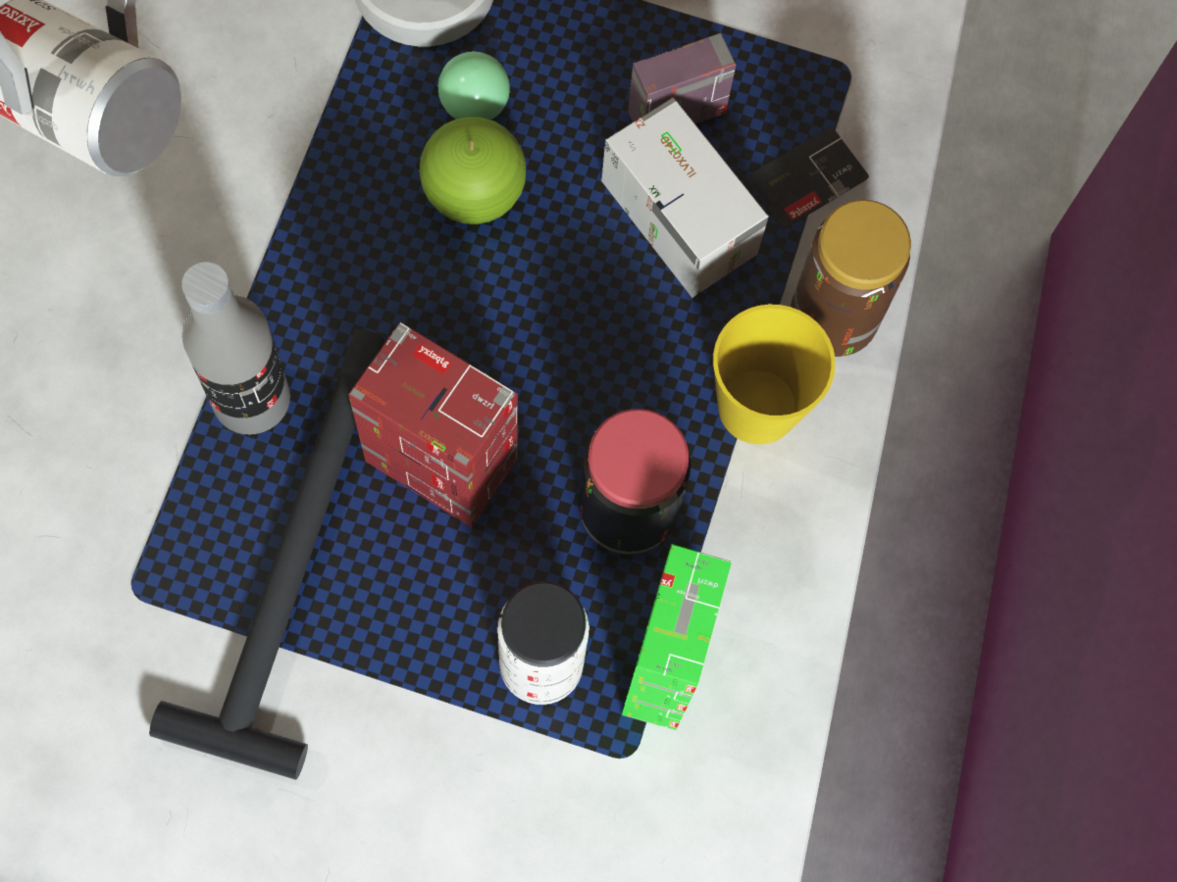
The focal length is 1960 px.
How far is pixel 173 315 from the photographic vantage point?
1.520 m

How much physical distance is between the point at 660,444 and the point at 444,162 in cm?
29.6

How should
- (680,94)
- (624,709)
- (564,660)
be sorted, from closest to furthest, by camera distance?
(564,660) → (624,709) → (680,94)

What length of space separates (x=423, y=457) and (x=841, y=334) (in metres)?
0.336

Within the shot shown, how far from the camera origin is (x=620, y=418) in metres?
1.364

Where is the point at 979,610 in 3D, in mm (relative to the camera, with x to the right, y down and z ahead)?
(452, 196, 2265)

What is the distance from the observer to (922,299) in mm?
2380

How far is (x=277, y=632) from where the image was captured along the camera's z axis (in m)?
1.424

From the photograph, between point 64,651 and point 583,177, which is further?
point 583,177

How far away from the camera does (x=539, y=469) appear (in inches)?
58.70

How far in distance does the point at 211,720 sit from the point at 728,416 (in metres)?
0.437

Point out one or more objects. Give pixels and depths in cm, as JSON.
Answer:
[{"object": "box", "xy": [685, 79], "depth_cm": 150.3}, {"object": "jar", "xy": [634, 481], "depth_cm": 135.0}]

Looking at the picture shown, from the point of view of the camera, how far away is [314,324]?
1520 millimetres

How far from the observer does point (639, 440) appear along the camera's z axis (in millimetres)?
1359

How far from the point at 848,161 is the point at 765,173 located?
0.069 meters

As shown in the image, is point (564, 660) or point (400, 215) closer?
point (564, 660)

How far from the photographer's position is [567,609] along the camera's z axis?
4.295 feet

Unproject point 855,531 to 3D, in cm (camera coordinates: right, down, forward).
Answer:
(20.3, 6.9, 148.6)
